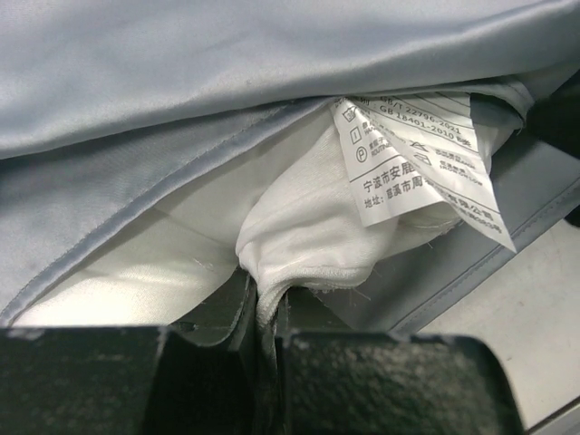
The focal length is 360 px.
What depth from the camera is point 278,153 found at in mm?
134

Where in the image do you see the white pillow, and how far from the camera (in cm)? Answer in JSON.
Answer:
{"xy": [299, 218], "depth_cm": 11.6}

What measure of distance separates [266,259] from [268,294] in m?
0.01

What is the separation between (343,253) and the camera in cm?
11.4

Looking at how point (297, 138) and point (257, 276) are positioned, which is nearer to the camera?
point (257, 276)

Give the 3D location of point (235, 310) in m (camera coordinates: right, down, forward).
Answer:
(-0.013, 0.022, 0.087)

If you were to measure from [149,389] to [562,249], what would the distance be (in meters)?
0.47

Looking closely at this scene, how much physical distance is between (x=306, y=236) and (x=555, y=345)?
1.232 ft

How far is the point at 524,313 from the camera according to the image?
36.6 cm

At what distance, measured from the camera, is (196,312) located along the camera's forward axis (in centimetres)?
8.5

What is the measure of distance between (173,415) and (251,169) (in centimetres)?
10.7

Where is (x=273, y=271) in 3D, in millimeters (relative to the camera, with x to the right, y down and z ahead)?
(-4, 15, 106)

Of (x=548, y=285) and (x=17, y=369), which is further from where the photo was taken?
(x=548, y=285)

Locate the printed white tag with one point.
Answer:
(417, 163)

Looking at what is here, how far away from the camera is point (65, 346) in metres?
0.03

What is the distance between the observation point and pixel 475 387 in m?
0.03

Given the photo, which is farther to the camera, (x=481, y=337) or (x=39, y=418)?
(x=481, y=337)

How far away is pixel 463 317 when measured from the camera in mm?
367

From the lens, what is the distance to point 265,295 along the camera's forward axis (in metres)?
0.10
